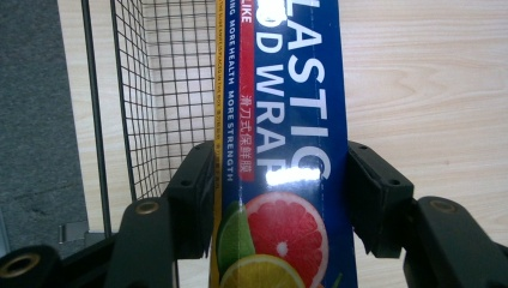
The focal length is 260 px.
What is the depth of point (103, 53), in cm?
25.9
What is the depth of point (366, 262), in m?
0.305
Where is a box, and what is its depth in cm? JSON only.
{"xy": [283, 231], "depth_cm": 7.8}
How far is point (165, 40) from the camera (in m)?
0.263
